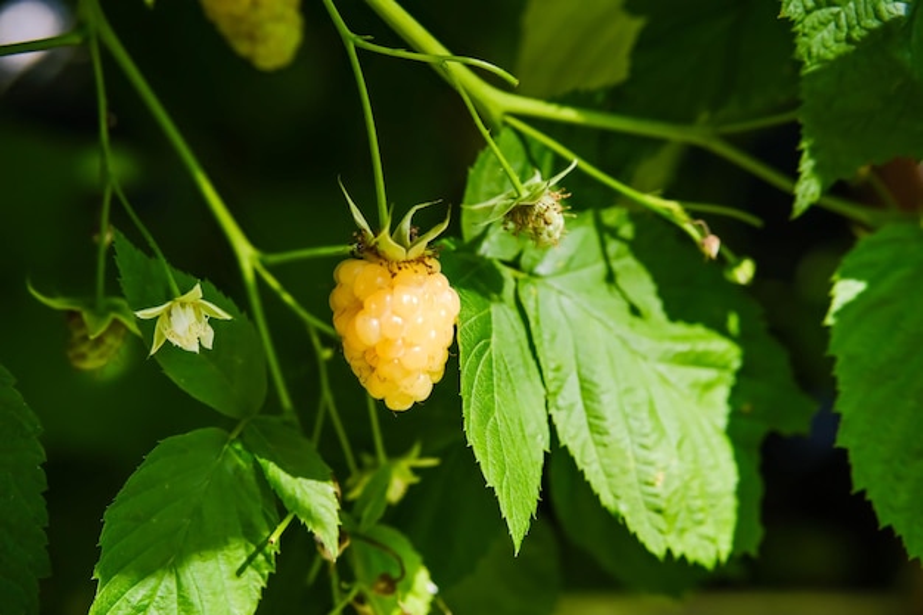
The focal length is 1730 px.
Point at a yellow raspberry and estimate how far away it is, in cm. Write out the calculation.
Pixel: (394, 325)
Endpoints: (381, 258), (410, 406)
Size in pixels = sqrt((410 - 381)^2 + (406 - 258)^2) = 151 px
Real size ≈ 2.1 cm
Depth = focal length * real size / size in pixels = 1730 * 2.1 / 151 = 24.1 cm
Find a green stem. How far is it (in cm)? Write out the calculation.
Pixel: (103, 167)
Endpoints: (95, 34), (100, 303)
Size in pixels = sqrt((100 - 95)^2 + (303 - 34)^2) = 269 px
Real size ≈ 4.1 cm
Depth = focal length * real size / size in pixels = 1730 * 4.1 / 269 = 26.4 cm
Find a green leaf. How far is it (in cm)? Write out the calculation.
Pixel: (634, 398)
Endpoints: (558, 248), (717, 561)
Size in pixels = sqrt((717 - 558)^2 + (561 - 248)^2) = 351 px
Real size ≈ 5.8 cm
Depth = focal length * real size / size in pixels = 1730 * 5.8 / 351 = 28.6 cm
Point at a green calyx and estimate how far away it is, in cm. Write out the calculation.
Pixel: (92, 311)
Endpoints: (30, 292), (136, 323)
Size in pixels = sqrt((136 - 30)^2 + (323 - 292)^2) = 110 px
Real size ≈ 1.7 cm
Depth = focal length * real size / size in pixels = 1730 * 1.7 / 110 = 26.7 cm
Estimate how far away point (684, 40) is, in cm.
32.3
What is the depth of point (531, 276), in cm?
27.7
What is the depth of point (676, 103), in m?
0.317
